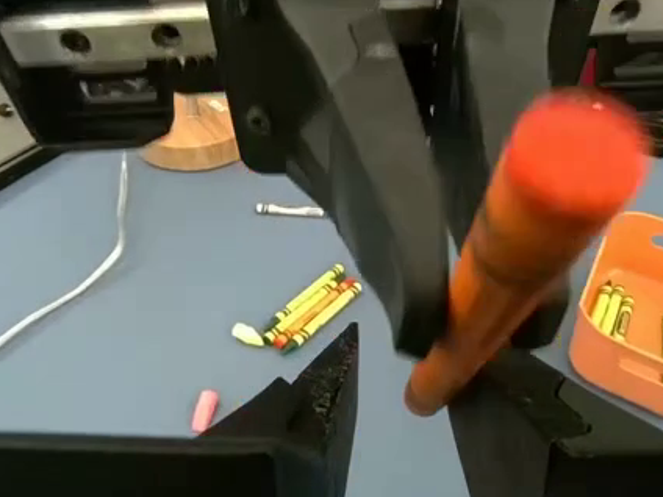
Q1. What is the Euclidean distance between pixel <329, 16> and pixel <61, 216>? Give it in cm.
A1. 49.3 cm

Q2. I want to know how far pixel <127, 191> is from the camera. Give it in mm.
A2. 528 mm

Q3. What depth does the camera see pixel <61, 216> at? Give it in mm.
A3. 497 mm

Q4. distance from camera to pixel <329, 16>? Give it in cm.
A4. 8.1 cm

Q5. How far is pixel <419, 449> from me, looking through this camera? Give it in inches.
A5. 12.6 in

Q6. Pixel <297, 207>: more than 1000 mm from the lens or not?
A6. no

